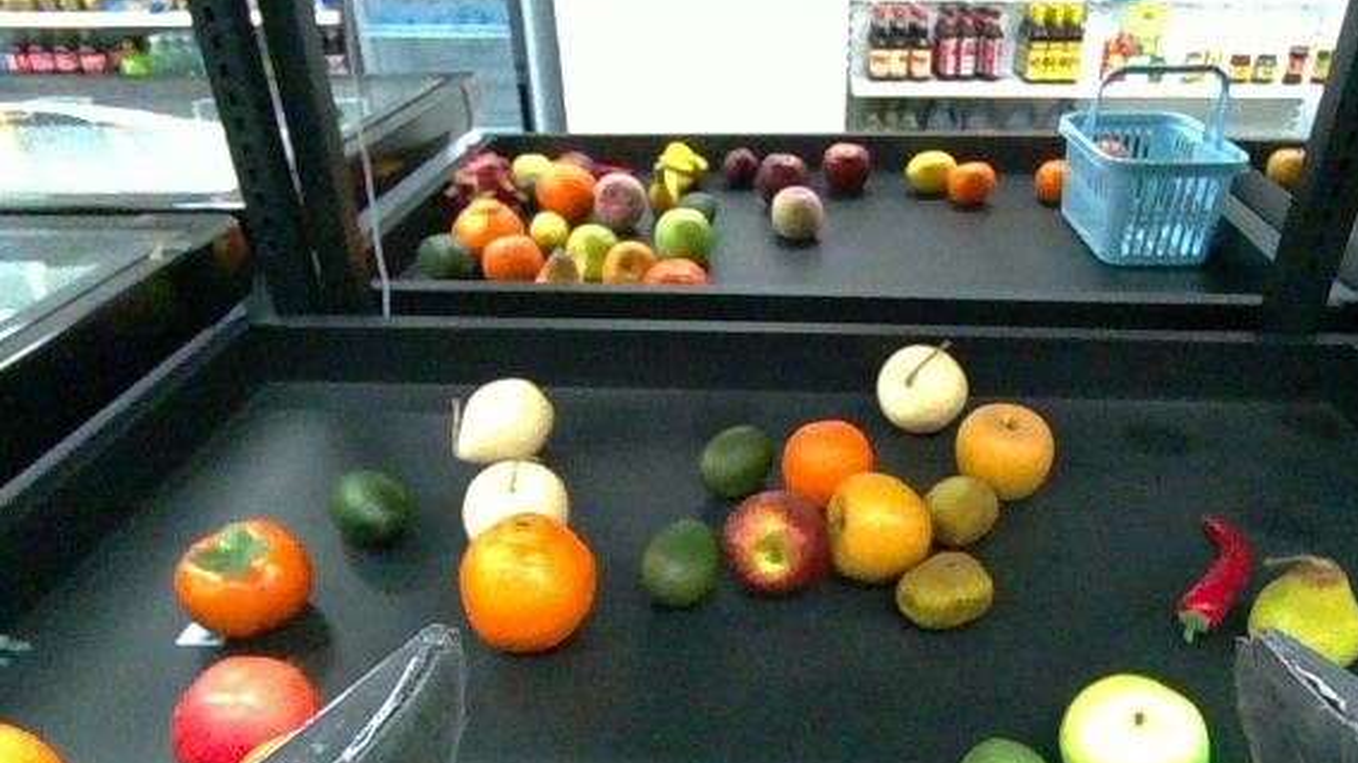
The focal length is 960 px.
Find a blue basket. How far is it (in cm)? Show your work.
Location: (1144, 199)
Endpoints: (1067, 165), (1246, 165)
Size in the image = 1246 - 1067 = 179 px
Physical size ≈ 26.8 cm
Depth = focal length · physical size / size in the image = 960 · 26.8 / 179 = 143.7 cm
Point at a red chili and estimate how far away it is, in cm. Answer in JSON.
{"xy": [1203, 606], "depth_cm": 69.8}
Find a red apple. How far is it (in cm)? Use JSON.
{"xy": [242, 702], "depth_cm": 55.5}
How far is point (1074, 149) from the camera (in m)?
1.550
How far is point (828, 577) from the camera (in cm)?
75.4
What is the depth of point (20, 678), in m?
0.667
